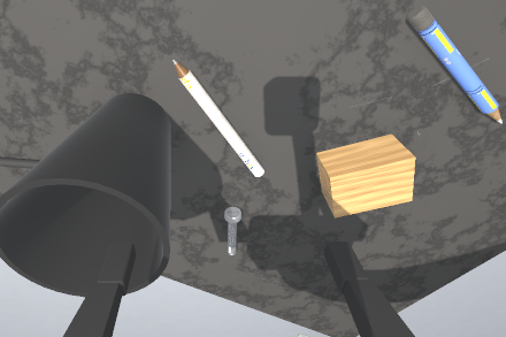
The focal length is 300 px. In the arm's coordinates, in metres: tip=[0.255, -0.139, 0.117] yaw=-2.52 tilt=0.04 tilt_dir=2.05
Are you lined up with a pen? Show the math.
Pen: pixel (217, 119)
Where the gripper would land: (221, 122)
Gap right in the picture ≈ -0.003 m
Gap up in the picture ≈ 0.003 m
Picture right, in the arm's axes = (cos(yaw), sin(yaw)) = (cos(-2.52), sin(-2.52)) = (-0.813, -0.582)
Picture up, in the arm's axes = (-sin(yaw), cos(yaw)) = (0.582, -0.813)
Move = gap right · picture right + gap up · picture up = -0.003 · (-0.813, -0.582) + 0.003 · (0.582, -0.813) = (0.004, -0.001) m
Target = tip + move = (0.255, -0.139) + (0.004, -0.001) = (0.259, -0.140) m
Distance to move = √(0.004² + (-0.001)²) = 0.004 m
Lined up (within 0.02 m)? 0.004 < 0.02, so yes
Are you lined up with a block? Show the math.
Block: pixel (366, 175)
Where the gripper would land: (221, 122)
Gap right in the picture ≈ 0.104 m
Gap up in the picture ≈ -0.029 m
Picture right, in the arm's axes = (cos(yaw), sin(yaw)) = (cos(-2.52), sin(-2.52)) = (-0.813, -0.582)
Picture up, in the arm's axes = (-sin(yaw), cos(yaw)) = (0.582, -0.813)
Move = gap right · picture right + gap up · picture up = 0.104 · (-0.813, -0.582) + (-0.029) · (0.582, -0.813) = (-0.101, -0.037) m
Target = tip + move = (0.255, -0.139) + (-0.101, -0.037) = (0.154, -0.176) m
Distance to move = √((-0.101)² + (-0.037)²) = 0.108 m
Lined up (within 0.02 m)? 0.108 ≥ 0.02, so no
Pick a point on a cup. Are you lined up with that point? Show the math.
Cup: pixel (89, 220)
Where the gripper would land: (221, 122)
Gap right in the picture ≈ -0.080 m
Gap up in the picture ≈ -0.035 m
Picture right, in the arm's axes = (cos(yaw), sin(yaw)) = (cos(-2.52), sin(-2.52)) = (-0.813, -0.582)
Picture up, in the arm's axes = (-sin(yaw), cos(yaw)) = (0.582, -0.813)
Move = gap right · picture right + gap up · picture up = -0.080 · (-0.813, -0.582) + (-0.035) · (0.582, -0.813) = (0.045, 0.075) m
Target = tip + move = (0.255, -0.139) + (0.045, 0.075) = (0.300, -0.064) m
Distance to move = √(0.045² + 0.075²) = 0.087 m
Lined up (within 0.02 m)? 0.087 ≥ 0.02, so no
